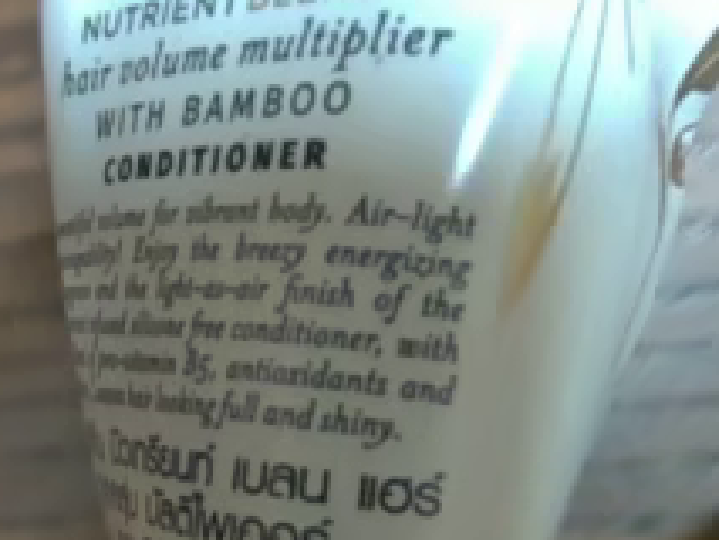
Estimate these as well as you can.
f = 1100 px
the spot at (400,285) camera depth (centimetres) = 6.4
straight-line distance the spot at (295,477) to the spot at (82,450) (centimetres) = 6.3
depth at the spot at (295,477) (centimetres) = 6.3
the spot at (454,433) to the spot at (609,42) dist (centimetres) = 2.6
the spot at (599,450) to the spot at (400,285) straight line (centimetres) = 6.1
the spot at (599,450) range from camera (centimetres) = 11.8
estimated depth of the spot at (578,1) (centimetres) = 6.9
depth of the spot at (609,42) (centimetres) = 7.0
